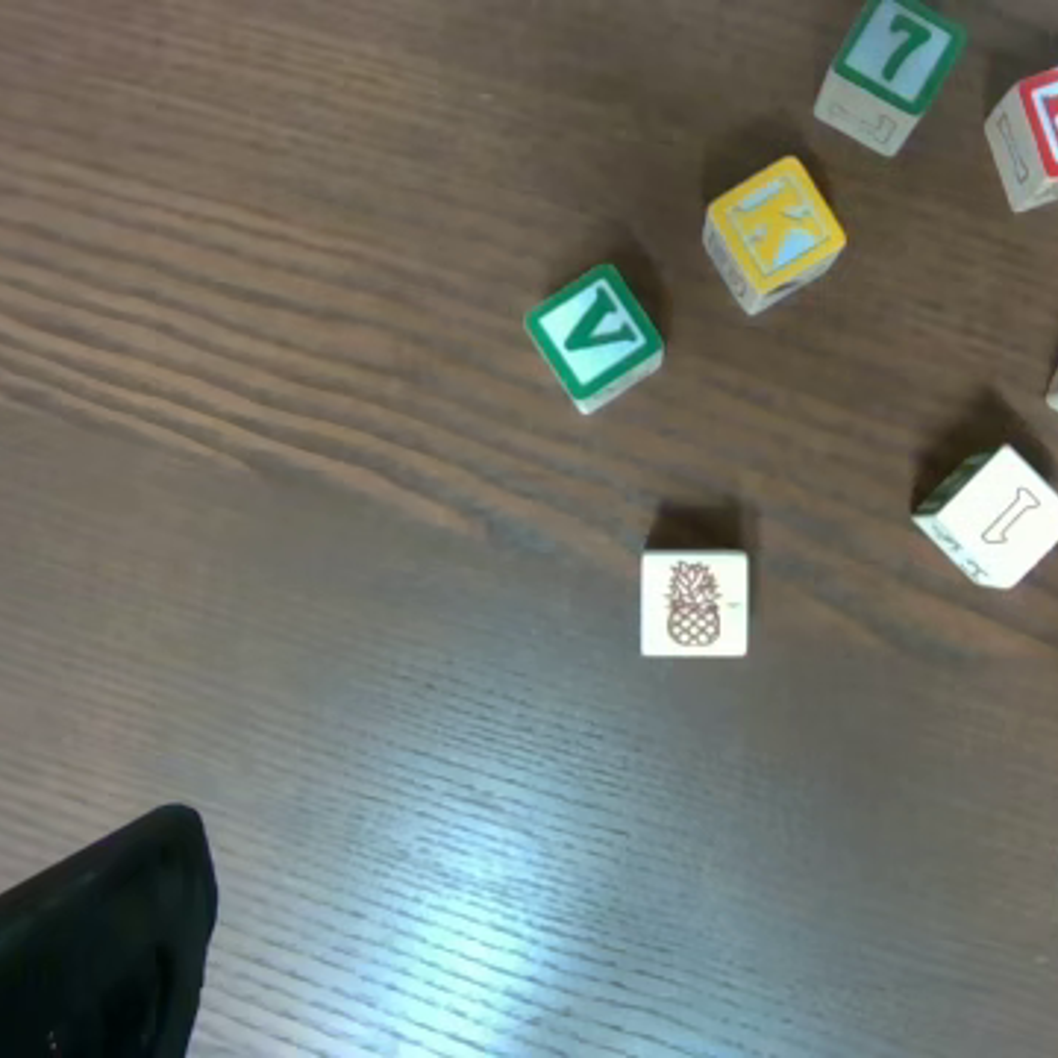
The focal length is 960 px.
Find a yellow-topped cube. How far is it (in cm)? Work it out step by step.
Position in the image: (774, 233)
Endpoints: (741, 187), (804, 286)
Span in the image = sqrt((804 - 741)^2 + (286 - 187)^2) = 117 px
Physical span: about 3.3 cm
Depth = focal length * physical span / span in the image = 960 * 3.3 / 117 = 27.1 cm
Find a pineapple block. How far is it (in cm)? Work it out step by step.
Position in the image: (695, 583)
Endpoints: (642, 603), (747, 603)
Span in the image = 747 - 642 = 105 px
Physical span: about 3.0 cm
Depth = focal length * physical span / span in the image = 960 * 3.0 / 105 = 27.4 cm
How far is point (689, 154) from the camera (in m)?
0.302
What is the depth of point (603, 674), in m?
0.303
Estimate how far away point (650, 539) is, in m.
0.303
